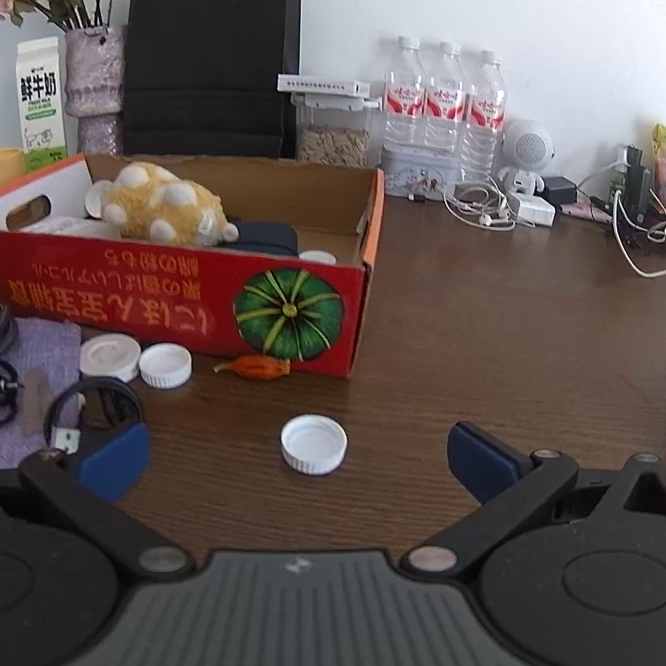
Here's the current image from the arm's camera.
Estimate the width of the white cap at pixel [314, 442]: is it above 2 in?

no

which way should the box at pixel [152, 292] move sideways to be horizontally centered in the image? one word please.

right

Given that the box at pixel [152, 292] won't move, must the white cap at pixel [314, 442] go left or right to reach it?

left

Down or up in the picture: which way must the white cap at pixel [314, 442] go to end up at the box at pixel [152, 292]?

up

